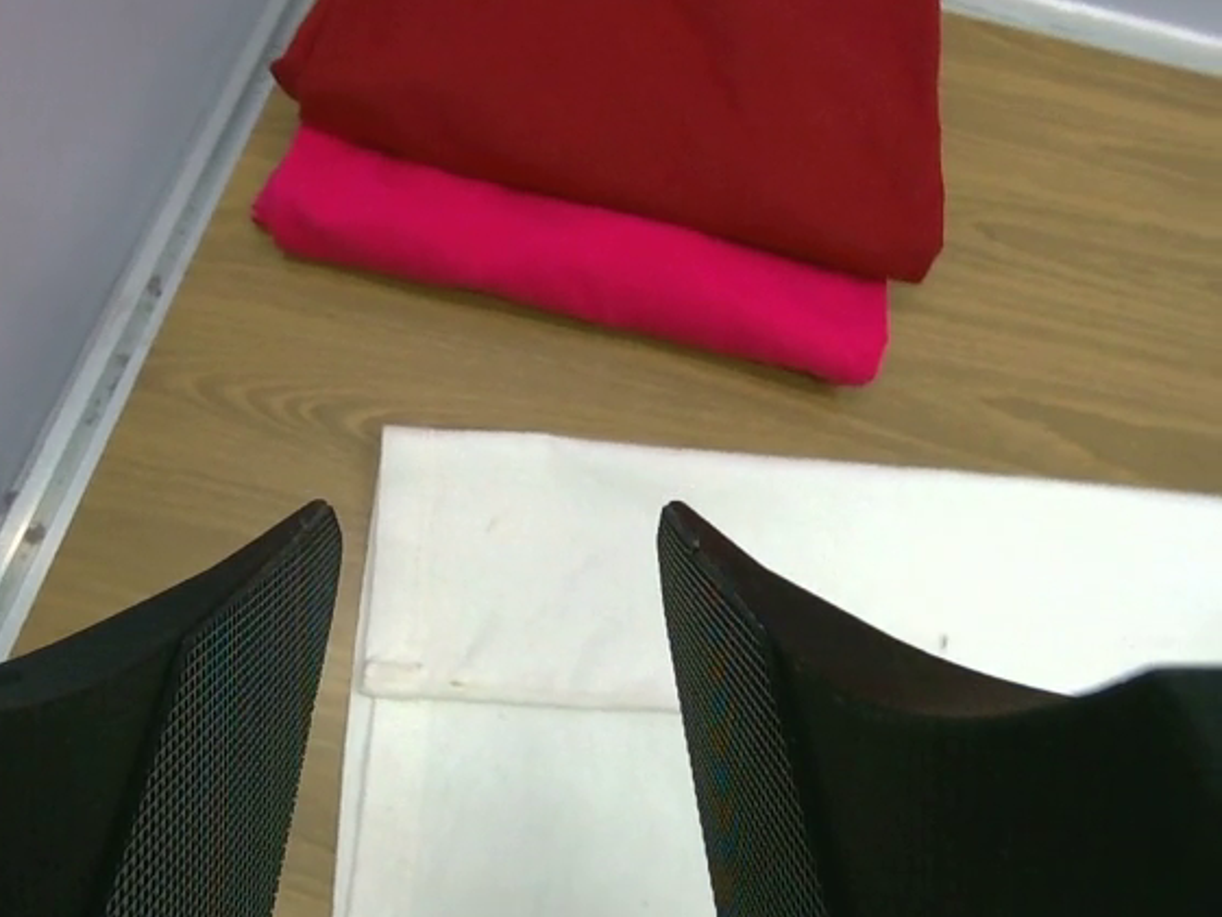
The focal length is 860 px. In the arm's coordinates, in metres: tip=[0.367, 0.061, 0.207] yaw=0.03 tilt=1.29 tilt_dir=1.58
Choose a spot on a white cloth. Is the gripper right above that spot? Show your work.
White cloth: pixel (517, 791)
Going straight down, the gripper lands at: (478, 667)
Gap right in the picture ≈ 0.015 m
Gap up in the picture ≈ -0.042 m
Picture right, in the arm's axes = (cos(yaw), sin(yaw)) = (cos(0.03), sin(0.03)) = (1.000, 0.030)
Picture up, in the arm's axes = (-sin(yaw), cos(yaw)) = (-0.030, 1.000)
Move = gap right × picture right + gap up × picture up = 0.015 × (1.000, 0.030) + (-0.042) × (-0.030, 1.000) = (0.016, -0.042) m
New position = tip + move = (0.367, 0.061) + (0.016, -0.042) = (0.383, 0.019) m
Distance to move = √(0.016² + (-0.042)²) = 0.045 m
Lined up (within 0.02 m)? 0.045 ≥ 0.02, so no
